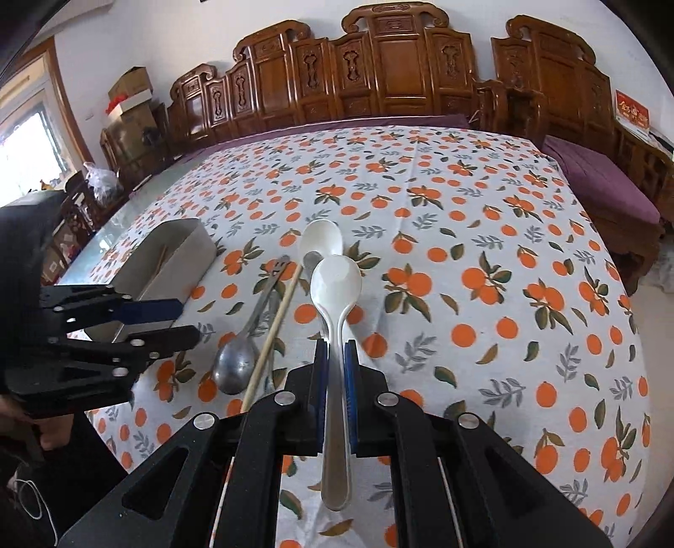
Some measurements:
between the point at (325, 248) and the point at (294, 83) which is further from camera My answer is the point at (294, 83).
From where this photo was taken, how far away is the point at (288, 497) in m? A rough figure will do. It's roughly 0.13 m from the lens.
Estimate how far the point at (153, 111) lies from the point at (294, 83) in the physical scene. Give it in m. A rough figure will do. roughly 1.38 m
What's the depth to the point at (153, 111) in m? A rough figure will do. The camera is 1.40 m from the point at (153, 111).
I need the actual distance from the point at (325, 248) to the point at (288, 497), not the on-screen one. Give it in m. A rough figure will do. Just about 0.22 m.
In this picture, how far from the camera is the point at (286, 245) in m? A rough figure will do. The depth is 0.31 m.
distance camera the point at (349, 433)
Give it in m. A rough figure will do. About 0.07 m from the camera.
